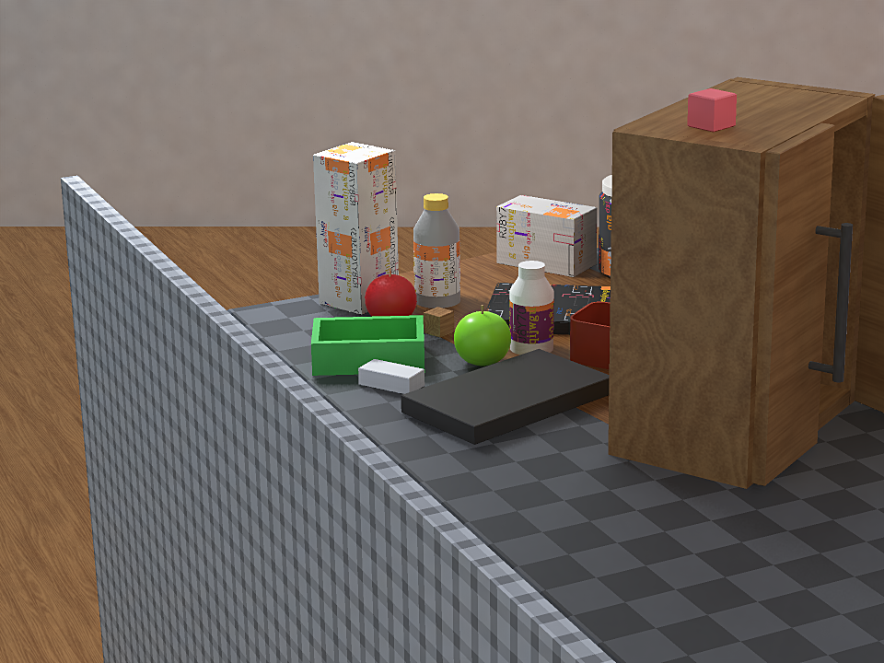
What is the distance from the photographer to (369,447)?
1.488 meters

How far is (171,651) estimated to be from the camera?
6.936ft

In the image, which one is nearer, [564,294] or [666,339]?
[666,339]

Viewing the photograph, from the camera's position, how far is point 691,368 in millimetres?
1845

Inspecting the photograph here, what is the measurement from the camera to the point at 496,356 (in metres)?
2.144

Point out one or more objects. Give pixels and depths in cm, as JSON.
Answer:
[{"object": "box", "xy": [547, 234], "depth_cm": 245.0}]

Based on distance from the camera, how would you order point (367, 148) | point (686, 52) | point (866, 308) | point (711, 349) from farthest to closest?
point (686, 52) → point (367, 148) → point (866, 308) → point (711, 349)

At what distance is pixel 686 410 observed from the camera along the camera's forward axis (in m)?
1.862

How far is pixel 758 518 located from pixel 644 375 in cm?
18.6

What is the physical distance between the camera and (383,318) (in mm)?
2208

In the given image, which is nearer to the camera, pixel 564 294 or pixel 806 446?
pixel 806 446

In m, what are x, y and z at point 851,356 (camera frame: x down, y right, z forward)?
(0.027, 0.430, 2.022)

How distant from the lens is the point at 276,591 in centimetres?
172.2

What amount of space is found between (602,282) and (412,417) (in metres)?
0.488

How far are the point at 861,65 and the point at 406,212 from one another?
141.5 cm

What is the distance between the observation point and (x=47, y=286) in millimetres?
5394

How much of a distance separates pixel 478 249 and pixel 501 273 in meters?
3.186

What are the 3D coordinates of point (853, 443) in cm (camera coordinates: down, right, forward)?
(11.3, 41.6, 194.7)
